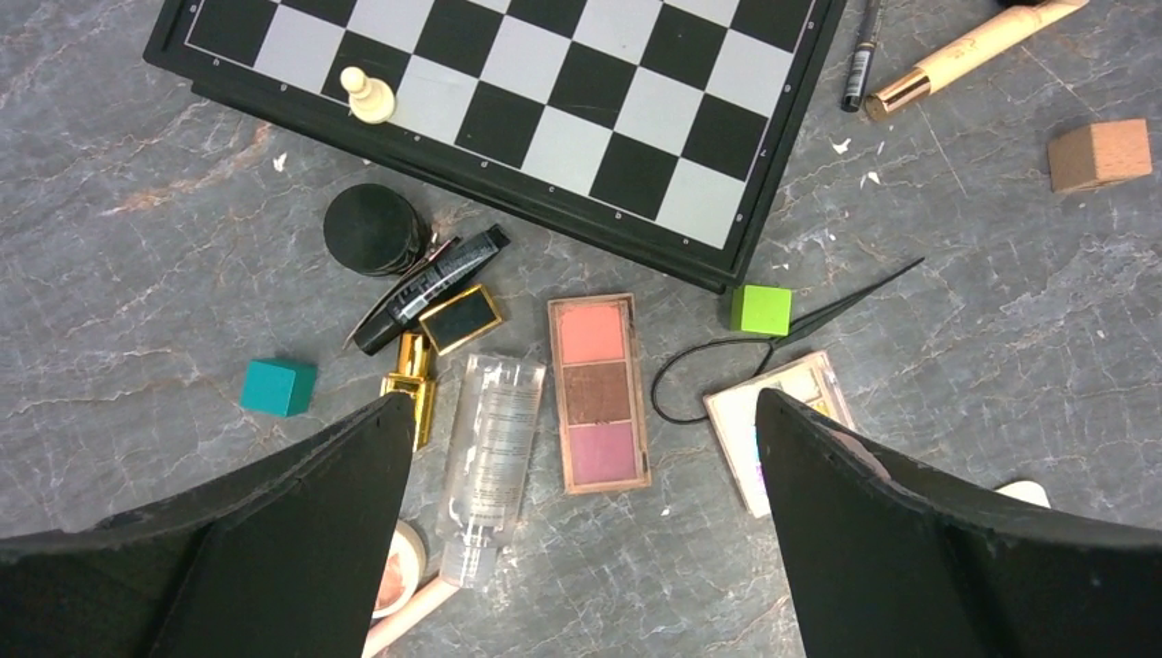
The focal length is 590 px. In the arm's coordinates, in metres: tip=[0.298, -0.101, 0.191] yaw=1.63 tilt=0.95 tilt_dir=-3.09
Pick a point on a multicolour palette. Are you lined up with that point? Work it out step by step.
Multicolour palette: pixel (591, 321)
Spot straight below the gripper: (582, 387)
Offset right in the image ≈ 0.005 m
Offset up in the image ≈ 0.036 m
Image right, in the arm's axes = (cos(yaw), sin(yaw)) = (cos(1.63), sin(1.63)) = (-0.059, 0.998)
Image up, in the arm's axes = (-sin(yaw), cos(yaw)) = (-0.998, -0.059)
Move = offset right * image right + offset up * image up = 0.005 * (-0.059, 0.998) + 0.036 * (-0.998, -0.059) = (-0.036, 0.003) m
New position = tip + move = (0.298, -0.101) + (-0.036, 0.003) = (0.262, -0.098) m
Distance to move = sqrt((-0.036)^2 + 0.003^2) = 0.036 m
Lined up (within 0.02 m)? 0.036 >= 0.02, so no
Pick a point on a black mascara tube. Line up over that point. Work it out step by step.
Black mascara tube: pixel (462, 261)
Spot straight below the gripper: (582, 387)
Offset right in the image ≈ -0.062 m
Offset up in the image ≈ 0.067 m
Image right, in the arm's axes = (cos(yaw), sin(yaw)) = (cos(1.63), sin(1.63)) = (-0.059, 0.998)
Image up, in the arm's axes = (-sin(yaw), cos(yaw)) = (-0.998, -0.059)
Move = offset right * image right + offset up * image up = -0.062 * (-0.059, 0.998) + 0.067 * (-0.998, -0.059) = (-0.063, -0.066) m
New position = tip + move = (0.298, -0.101) + (-0.063, -0.066) = (0.235, -0.167) m
Distance to move = sqrt((-0.063)^2 + (-0.066)^2) = 0.091 m
Lined up before the move (within 0.02 m)? 0.091 >= 0.02, so no
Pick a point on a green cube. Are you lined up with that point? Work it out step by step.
Green cube: pixel (280, 380)
Spot straight below the gripper: (582, 387)
Offset right in the image ≈ -0.154 m
Offset up in the image ≈ 0.006 m
Image right, in the arm's axes = (cos(yaw), sin(yaw)) = (cos(1.63), sin(1.63)) = (-0.059, 0.998)
Image up, in the arm's axes = (-sin(yaw), cos(yaw)) = (-0.998, -0.059)
Move = offset right * image right + offset up * image up = -0.154 * (-0.059, 0.998) + 0.006 * (-0.998, -0.059) = (0.003, -0.154) m
New position = tip + move = (0.298, -0.101) + (0.003, -0.154) = (0.301, -0.255) m
Distance to move = sqrt(0.003^2 + (-0.154)^2) = 0.154 m
Lined up (within 0.02 m)? 0.154 >= 0.02, so no
